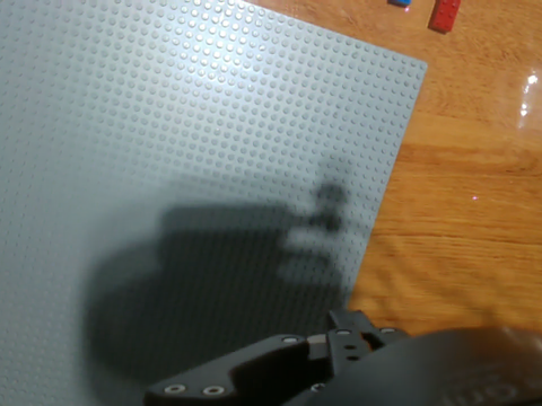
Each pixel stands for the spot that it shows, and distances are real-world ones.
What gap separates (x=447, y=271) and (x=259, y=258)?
16.8 centimetres

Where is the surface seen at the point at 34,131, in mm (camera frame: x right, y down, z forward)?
(-179, -54, 385)

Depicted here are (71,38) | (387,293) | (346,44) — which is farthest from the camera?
(387,293)

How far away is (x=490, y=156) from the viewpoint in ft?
1.444

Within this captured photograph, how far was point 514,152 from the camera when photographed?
44.3 cm

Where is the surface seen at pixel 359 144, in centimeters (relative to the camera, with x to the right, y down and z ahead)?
(7.3, -4.8, 42.1)

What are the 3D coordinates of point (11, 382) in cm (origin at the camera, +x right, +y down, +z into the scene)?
(-21.2, 14.7, 41.4)

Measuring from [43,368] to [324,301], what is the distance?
239mm

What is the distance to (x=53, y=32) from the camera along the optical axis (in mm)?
374

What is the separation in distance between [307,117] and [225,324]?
7.28 inches

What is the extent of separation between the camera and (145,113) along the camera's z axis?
0.394 m

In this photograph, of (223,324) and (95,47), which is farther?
(223,324)

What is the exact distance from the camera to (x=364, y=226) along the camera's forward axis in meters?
0.433

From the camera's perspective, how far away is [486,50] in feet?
1.391

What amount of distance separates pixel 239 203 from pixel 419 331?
19.8 centimetres

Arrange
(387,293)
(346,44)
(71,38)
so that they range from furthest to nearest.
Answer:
(387,293), (346,44), (71,38)

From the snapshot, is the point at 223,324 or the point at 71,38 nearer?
the point at 71,38

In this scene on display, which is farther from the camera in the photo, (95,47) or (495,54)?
(495,54)

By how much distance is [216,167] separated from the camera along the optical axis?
408 millimetres

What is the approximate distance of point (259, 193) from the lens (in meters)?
0.416

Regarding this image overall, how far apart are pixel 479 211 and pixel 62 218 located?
347 mm

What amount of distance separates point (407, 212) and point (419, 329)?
0.107 metres

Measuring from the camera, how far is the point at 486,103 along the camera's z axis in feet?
1.417
